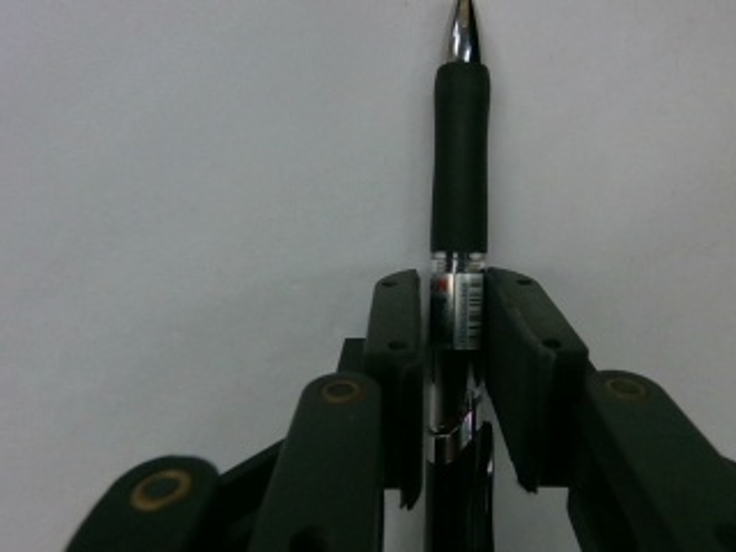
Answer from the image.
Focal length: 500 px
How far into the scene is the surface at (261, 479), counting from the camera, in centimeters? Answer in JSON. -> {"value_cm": 6.8}
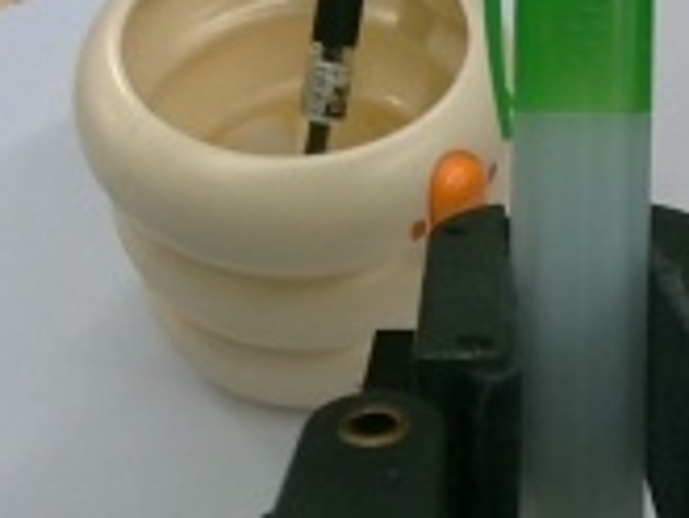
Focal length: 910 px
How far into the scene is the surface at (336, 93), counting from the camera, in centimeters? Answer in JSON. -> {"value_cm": 22.6}
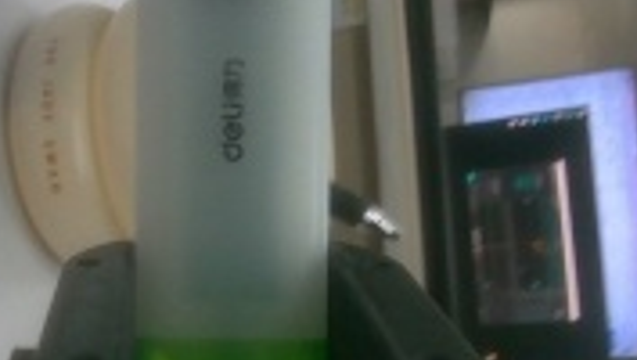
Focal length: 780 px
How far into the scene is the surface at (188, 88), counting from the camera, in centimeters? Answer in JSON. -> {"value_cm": 8.4}
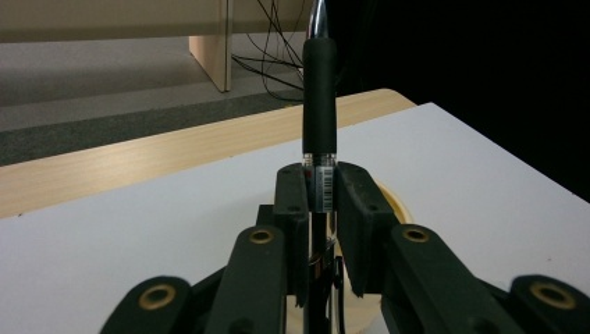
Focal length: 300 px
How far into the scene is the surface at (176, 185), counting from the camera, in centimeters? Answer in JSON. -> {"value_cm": 31.5}
